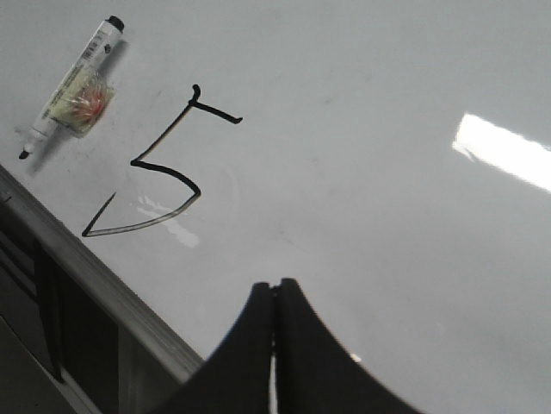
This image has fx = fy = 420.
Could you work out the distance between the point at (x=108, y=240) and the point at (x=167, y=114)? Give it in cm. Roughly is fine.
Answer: 10 centimetres.
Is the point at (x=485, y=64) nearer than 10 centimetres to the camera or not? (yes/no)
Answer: No.
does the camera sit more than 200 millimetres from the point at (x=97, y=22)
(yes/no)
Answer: Yes.
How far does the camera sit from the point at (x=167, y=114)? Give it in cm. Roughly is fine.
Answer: 32 centimetres.
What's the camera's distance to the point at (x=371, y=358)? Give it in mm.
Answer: 233 millimetres.
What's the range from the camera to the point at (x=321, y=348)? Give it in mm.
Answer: 80 millimetres.
